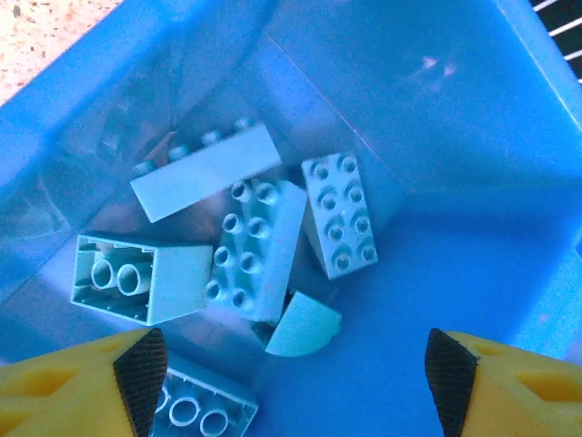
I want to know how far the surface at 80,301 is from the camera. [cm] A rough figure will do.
16 cm from the camera.
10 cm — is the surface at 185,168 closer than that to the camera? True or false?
False
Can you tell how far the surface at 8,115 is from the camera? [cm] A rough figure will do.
7 cm, roughly.
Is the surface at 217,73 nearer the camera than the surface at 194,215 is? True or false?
True
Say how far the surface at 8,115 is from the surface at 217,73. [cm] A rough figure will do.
Roughly 10 cm.
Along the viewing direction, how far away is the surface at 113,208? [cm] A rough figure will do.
17 cm.
